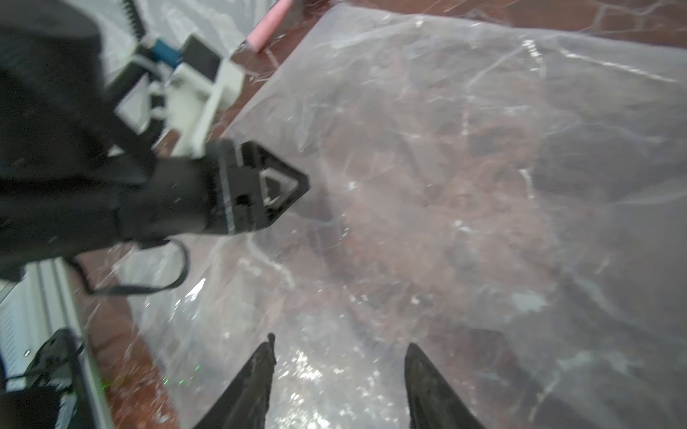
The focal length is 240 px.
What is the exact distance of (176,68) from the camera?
0.582 feet

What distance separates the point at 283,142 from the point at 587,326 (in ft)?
1.064

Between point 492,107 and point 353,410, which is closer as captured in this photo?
point 353,410

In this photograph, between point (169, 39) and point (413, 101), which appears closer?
point (413, 101)

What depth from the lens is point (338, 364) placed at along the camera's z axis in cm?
20.1

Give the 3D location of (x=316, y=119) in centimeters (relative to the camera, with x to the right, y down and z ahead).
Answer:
(-2.6, -11.6, 31.1)

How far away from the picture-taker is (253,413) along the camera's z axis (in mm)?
75

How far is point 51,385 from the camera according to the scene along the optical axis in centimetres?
28.2

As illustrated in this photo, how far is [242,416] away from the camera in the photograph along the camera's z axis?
0.066 meters

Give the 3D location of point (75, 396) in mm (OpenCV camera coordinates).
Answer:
(-298, 193, 274)

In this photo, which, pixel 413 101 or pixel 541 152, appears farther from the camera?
pixel 413 101

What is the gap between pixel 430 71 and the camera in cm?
27.4

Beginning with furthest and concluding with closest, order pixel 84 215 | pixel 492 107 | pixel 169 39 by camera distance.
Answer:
pixel 169 39 → pixel 492 107 → pixel 84 215

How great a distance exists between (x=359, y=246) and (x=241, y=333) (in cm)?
14.4

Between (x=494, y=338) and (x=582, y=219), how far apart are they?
0.105 meters

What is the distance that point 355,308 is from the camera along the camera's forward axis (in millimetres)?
212

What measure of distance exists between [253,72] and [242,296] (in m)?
0.338

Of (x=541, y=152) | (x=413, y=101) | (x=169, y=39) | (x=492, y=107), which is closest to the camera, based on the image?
(x=541, y=152)

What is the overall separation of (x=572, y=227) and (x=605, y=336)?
6.9cm

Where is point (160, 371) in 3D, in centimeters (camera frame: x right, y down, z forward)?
(-18.9, 15.7, 25.9)

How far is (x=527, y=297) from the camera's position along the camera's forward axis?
6.80 inches

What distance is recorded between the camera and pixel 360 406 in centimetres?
18.5
